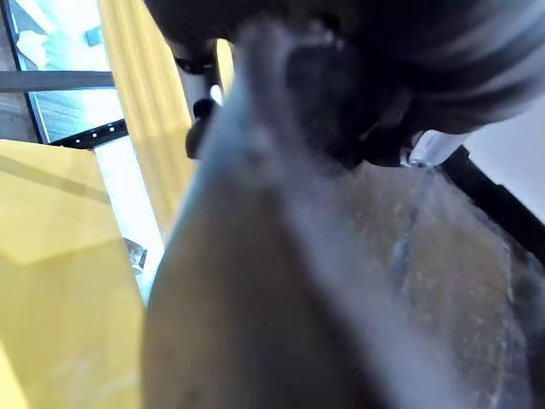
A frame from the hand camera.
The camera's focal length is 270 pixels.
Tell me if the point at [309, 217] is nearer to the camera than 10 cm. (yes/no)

Yes.

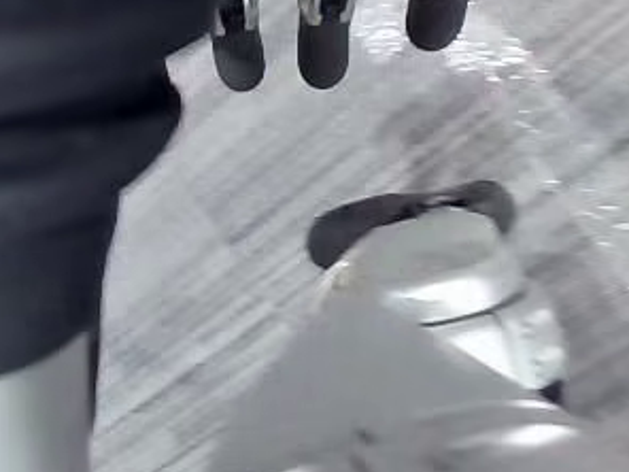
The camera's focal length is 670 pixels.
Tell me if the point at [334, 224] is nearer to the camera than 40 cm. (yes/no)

No.

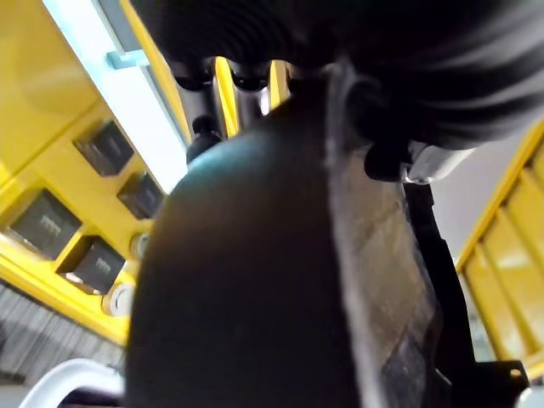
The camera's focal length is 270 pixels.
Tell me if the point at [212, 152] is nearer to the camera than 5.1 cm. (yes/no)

No.

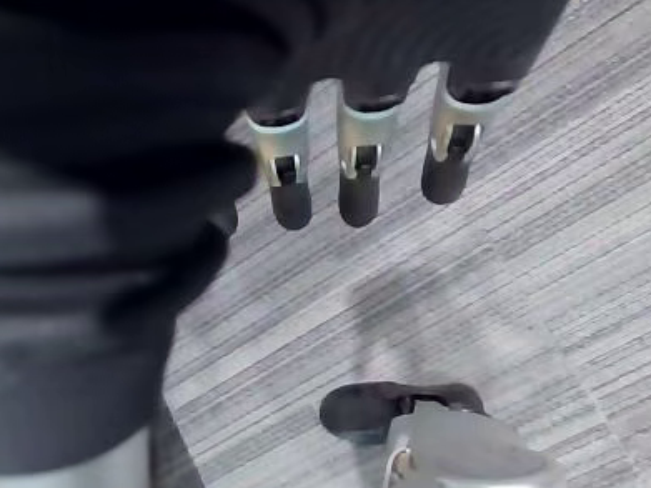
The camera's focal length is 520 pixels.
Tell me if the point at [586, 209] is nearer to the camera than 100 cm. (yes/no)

Yes.

